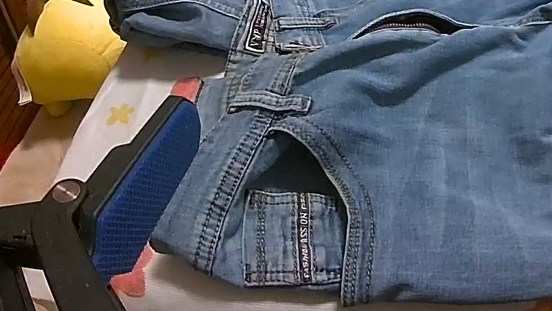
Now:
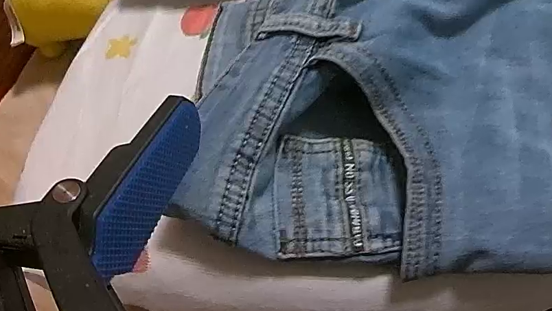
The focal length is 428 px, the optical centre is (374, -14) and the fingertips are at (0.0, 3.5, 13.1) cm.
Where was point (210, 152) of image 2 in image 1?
[190, 202]
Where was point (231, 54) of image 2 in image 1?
[210, 124]
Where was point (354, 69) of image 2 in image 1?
[303, 138]
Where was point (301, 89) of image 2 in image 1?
[262, 153]
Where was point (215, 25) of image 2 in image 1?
[198, 97]
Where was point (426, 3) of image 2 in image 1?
[371, 78]
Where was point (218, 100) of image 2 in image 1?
[198, 163]
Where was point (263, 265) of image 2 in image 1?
[234, 291]
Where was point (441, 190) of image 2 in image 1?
[375, 235]
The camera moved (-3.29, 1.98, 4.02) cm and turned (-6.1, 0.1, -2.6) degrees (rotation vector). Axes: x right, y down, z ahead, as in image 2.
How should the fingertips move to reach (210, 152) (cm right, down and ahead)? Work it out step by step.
Match in image 1: (190, 202)
Lens distortion: too large to triangulate
Estimated depth ≈ 16.1 cm
Right of the camera ≈ -6.9 cm
Down from the camera ≈ 7.0 cm
From the fingertips = (right, down, depth) - fingertips = (-6.9, 7.0, 16.1) - (0.0, 3.5, 13.1) = (-6.9, 3.5, 3.0) cm
Is that point where the fingertips would close? no
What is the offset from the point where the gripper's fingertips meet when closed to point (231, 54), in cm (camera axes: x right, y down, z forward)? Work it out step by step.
Match in image 1: (210, 124)
Lens distortion: too large to triangulate
Estimated depth ≈ 22.0 cm
Right of the camera ≈ -7.7 cm
Down from the camera ≈ 3.7 cm
From the fingertips = (right, down, depth) - fingertips = (-7.7, 3.7, 22.0) - (0.0, 3.5, 13.1) = (-7.7, 0.2, 8.9) cm
Is that point where the fingertips would close? no
